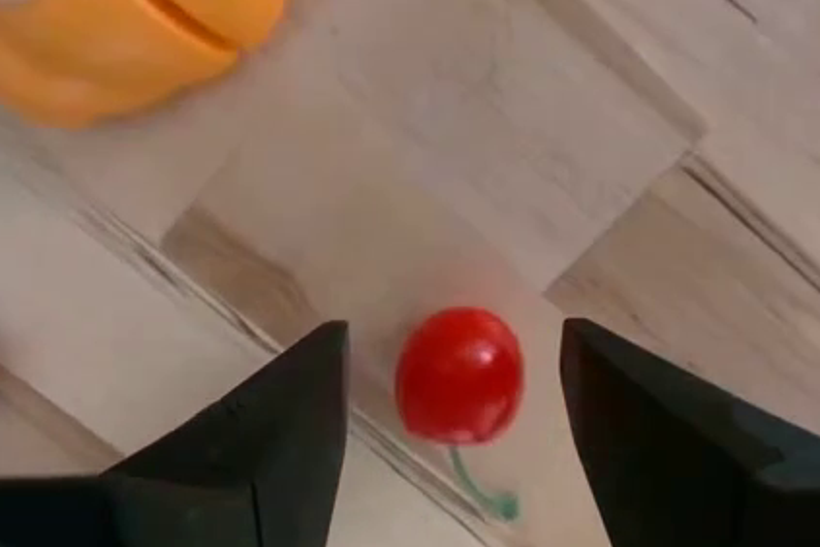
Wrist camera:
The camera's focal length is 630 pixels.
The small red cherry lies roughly 0.4 cm from the fingertips.
